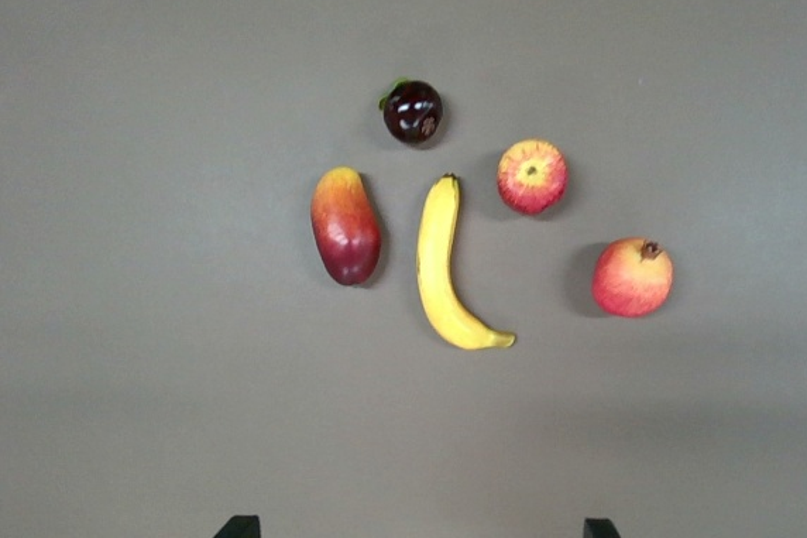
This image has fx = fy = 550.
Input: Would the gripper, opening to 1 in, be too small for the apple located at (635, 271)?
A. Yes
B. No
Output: A.
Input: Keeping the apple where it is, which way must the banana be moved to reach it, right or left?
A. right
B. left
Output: A.
